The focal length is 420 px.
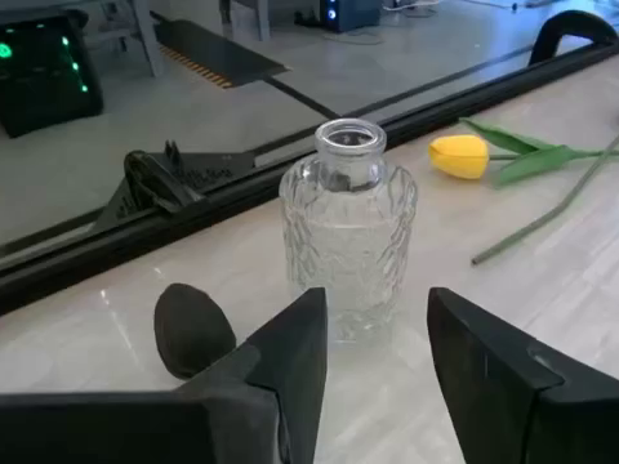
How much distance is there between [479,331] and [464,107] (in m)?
0.390

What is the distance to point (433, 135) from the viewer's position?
390 mm

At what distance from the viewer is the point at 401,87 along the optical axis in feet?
7.939

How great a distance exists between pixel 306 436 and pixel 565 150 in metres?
0.366

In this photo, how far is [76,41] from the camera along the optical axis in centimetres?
207.9

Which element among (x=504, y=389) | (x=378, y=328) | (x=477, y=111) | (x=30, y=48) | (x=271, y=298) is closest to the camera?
(x=504, y=389)

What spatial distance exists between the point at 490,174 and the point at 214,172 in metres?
0.593

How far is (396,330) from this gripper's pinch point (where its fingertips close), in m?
0.133

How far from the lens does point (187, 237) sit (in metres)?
0.299

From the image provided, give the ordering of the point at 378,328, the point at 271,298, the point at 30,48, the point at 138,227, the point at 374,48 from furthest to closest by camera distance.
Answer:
the point at 374,48
the point at 30,48
the point at 138,227
the point at 271,298
the point at 378,328

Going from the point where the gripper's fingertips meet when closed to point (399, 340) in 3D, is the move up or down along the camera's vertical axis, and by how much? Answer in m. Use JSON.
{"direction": "down", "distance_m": 0.040}

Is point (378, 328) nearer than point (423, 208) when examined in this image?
Yes

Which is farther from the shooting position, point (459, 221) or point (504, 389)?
point (459, 221)

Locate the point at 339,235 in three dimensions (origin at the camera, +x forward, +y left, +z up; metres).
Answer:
(0.173, -0.013, -0.001)

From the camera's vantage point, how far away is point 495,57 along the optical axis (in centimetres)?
276.7

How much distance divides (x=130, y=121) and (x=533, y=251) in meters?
2.262

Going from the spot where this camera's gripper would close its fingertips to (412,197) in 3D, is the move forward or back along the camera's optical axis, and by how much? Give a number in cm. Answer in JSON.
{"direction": "forward", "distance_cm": 7.4}

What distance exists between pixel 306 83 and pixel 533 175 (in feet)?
7.556

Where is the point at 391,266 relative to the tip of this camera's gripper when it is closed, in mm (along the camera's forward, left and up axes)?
(84, -20, 4)

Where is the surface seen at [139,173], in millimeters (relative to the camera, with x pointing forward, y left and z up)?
(297, 116, 40)

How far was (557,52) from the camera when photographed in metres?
0.573

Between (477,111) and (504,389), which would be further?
(477,111)

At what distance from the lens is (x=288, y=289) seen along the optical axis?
0.851 ft

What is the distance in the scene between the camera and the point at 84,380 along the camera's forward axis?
0.219 metres

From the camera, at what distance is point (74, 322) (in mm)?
248

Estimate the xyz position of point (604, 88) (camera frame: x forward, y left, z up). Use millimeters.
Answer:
(459, -342, 167)

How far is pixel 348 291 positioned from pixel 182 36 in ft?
11.323
